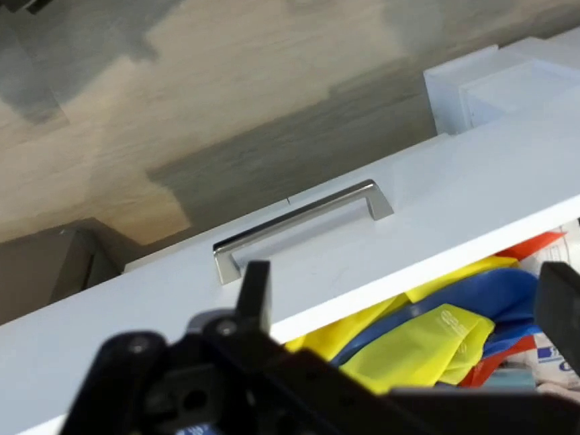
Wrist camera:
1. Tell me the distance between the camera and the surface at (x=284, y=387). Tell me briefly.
87 mm from the camera.
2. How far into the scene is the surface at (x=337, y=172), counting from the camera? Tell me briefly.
It's roughly 1184 mm from the lens.
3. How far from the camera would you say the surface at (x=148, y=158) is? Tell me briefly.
Estimated at 1080 mm.
